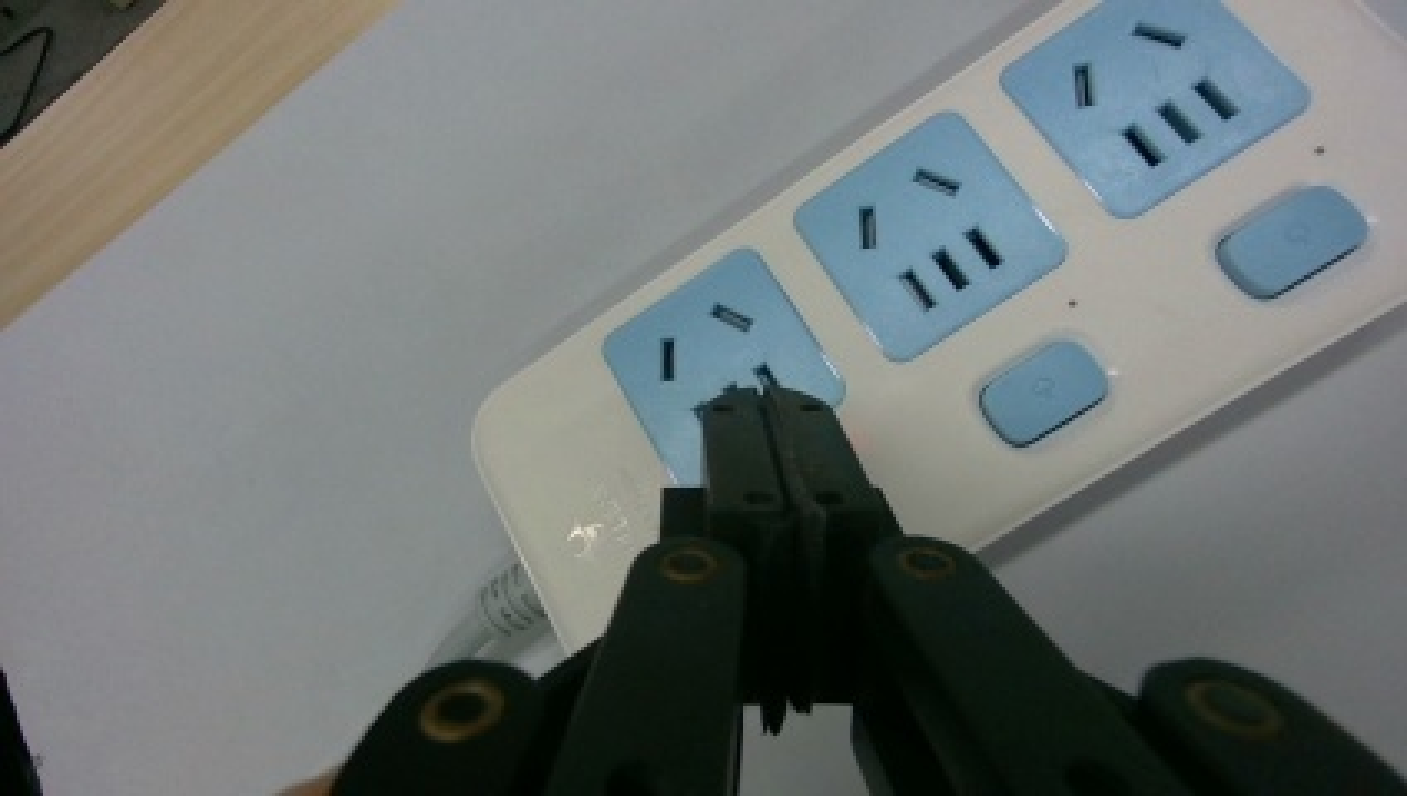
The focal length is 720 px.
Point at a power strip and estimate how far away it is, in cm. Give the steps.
Position in the image: (1106, 233)
Endpoints: (864, 136), (1073, 494)
Size in the image = √((1073 − 864)² + (494 − 136)²) = 415 px
True size ≈ 7.0 cm
Distance from the camera = focal length × true size / size in the image = 720 × 7.0 / 415 = 12.1 cm
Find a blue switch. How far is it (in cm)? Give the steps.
Position in the image: (1305, 230)
Endpoints: (1272, 208), (1312, 273)
Size in the image = √((1312 − 1272)² + (273 − 208)²) = 76 px
True size ≈ 1.1 cm
Distance from the camera = focal length × true size / size in the image = 720 × 1.1 / 76 = 10.4 cm
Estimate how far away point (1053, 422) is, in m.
0.111
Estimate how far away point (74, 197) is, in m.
0.261
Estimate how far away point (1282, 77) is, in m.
0.112
